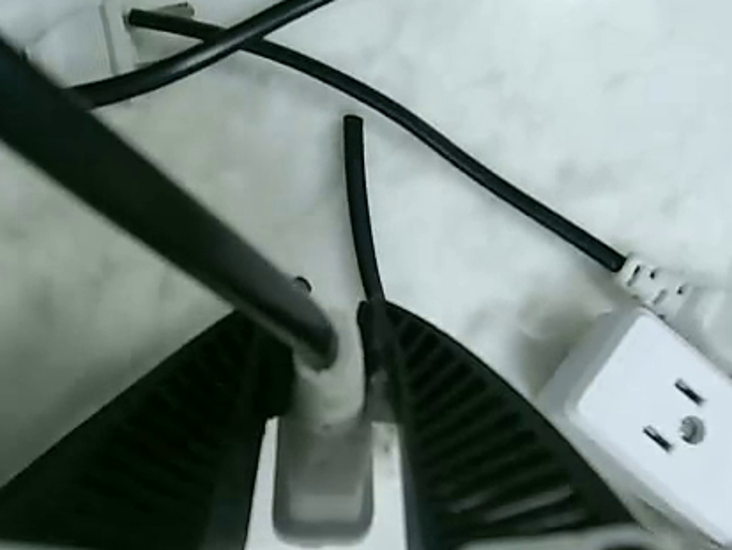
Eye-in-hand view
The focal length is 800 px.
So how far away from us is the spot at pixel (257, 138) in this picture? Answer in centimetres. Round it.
18 centimetres.
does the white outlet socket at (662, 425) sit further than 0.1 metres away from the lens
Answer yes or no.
Yes.
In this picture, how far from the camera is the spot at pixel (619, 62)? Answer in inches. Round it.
8 inches.
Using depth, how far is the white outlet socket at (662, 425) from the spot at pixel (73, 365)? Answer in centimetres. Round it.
12 centimetres.
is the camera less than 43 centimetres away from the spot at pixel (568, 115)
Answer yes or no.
Yes.
